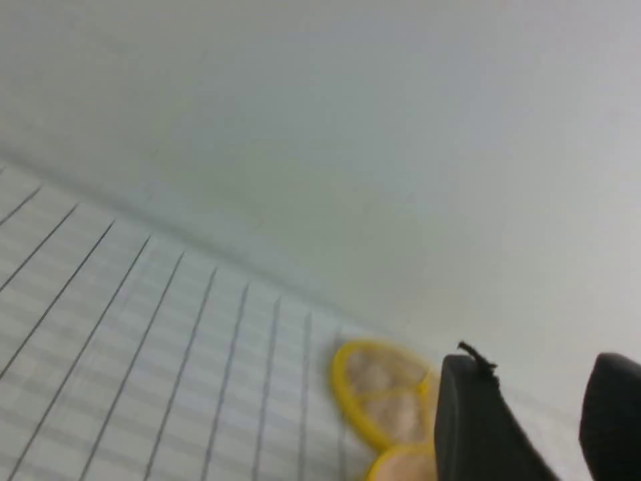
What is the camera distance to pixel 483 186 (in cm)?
76.7

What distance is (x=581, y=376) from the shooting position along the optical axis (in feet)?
3.10

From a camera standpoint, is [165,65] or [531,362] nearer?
[165,65]

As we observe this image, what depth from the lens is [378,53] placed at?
0.68 metres

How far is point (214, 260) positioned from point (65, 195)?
19.6cm

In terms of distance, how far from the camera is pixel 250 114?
2.368ft

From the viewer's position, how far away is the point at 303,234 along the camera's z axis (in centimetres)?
81.0

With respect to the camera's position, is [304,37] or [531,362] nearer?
[304,37]

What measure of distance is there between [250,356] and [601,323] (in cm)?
52.9

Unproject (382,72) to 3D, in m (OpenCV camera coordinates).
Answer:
(0.070, -0.191, 0.690)

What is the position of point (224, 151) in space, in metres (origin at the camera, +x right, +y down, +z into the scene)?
(-0.119, -0.110, 0.748)

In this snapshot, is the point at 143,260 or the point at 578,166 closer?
the point at 143,260

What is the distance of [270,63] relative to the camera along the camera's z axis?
27.14 inches

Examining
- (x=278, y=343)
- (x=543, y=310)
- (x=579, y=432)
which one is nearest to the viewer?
(x=579, y=432)

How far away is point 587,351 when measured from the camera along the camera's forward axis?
0.92m

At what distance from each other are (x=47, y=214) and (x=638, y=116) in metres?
0.69

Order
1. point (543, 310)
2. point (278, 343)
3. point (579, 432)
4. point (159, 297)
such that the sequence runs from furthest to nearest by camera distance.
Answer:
point (543, 310), point (278, 343), point (159, 297), point (579, 432)

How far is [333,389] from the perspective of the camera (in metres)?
0.69

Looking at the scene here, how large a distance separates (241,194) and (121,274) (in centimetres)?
19.2

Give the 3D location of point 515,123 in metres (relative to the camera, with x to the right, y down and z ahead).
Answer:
(0.228, -0.137, 0.720)

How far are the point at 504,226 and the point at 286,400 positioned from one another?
370 mm

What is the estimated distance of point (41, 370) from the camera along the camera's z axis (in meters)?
0.51

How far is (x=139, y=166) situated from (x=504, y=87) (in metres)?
0.45
